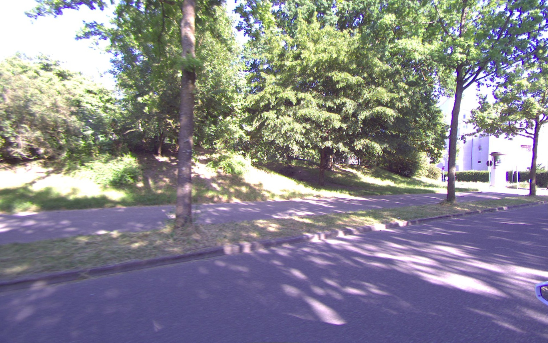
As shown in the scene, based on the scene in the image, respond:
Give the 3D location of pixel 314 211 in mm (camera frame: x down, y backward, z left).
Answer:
(1275, -9723, -1347)

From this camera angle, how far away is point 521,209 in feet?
41.9

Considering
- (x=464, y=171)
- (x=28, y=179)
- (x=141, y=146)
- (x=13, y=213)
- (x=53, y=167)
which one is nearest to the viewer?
(x=13, y=213)

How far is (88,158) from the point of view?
1149cm

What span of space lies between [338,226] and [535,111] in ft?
71.8

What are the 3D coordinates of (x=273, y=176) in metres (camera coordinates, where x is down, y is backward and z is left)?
(0.17, -15.66, 0.15)

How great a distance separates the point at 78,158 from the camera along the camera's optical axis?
11562 mm

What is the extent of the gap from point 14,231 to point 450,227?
10925 mm

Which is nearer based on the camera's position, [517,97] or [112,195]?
[112,195]

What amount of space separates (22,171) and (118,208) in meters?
5.01

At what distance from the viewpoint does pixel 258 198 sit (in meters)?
12.6

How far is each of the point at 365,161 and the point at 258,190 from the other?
67.1 ft

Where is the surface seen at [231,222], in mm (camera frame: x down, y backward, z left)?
(1229, -7413, 1168)

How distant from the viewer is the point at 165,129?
11.3m

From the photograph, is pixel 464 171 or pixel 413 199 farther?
pixel 464 171

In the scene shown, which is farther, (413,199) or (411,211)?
(413,199)

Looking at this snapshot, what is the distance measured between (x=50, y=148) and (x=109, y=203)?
3297 mm

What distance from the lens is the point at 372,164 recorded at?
31344 millimetres

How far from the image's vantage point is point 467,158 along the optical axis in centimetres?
6622

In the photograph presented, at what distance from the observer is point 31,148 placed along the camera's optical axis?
39.8 feet

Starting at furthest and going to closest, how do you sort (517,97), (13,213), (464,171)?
(464,171), (517,97), (13,213)

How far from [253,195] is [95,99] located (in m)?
12.9

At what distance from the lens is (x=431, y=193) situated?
18799 millimetres
